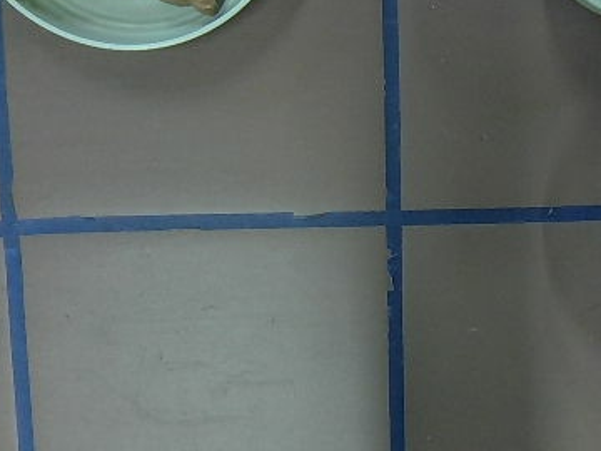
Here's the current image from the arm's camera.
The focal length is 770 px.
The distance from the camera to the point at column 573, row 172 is 49 cm.
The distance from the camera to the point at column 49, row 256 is 51 cm.
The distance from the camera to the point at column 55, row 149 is 51 cm.
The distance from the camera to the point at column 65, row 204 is 51 cm.
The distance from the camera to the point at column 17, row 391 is 51 cm.
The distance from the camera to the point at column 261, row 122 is 50 cm.
